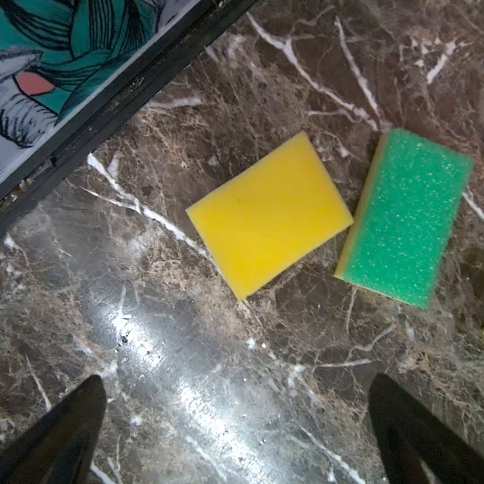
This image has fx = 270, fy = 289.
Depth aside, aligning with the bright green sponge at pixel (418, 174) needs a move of 141mm to the right and 34mm up.
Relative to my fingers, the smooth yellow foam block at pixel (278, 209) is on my right.
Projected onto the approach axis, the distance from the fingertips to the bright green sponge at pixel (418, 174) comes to 139mm.
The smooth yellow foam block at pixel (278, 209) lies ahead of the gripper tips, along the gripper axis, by 115mm.
